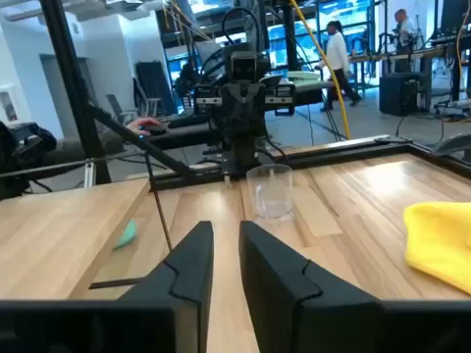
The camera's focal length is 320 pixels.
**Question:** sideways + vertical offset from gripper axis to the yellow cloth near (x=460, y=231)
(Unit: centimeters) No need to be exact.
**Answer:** 28 to the right and 13 down

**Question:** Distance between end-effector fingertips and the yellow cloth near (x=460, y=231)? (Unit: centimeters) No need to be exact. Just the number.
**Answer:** 38

